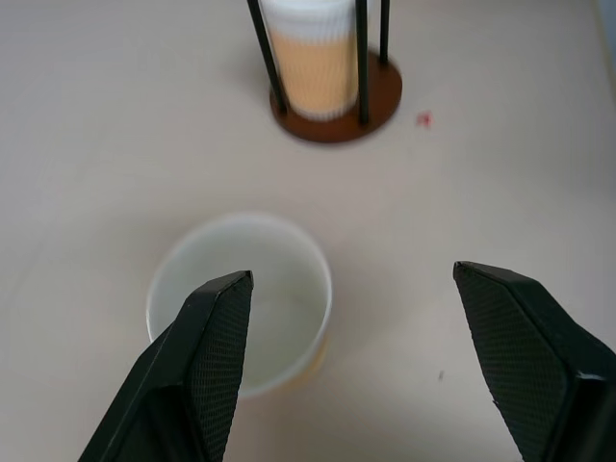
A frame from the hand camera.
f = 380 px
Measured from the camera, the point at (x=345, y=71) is 23.9 cm away.
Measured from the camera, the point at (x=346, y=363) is 20.0 cm away.
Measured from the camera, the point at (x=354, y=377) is 19.6 cm away.
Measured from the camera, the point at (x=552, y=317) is 6.9 cm away.
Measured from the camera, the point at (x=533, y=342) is 6.8 cm away.
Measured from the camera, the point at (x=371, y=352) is 20.0 cm away.
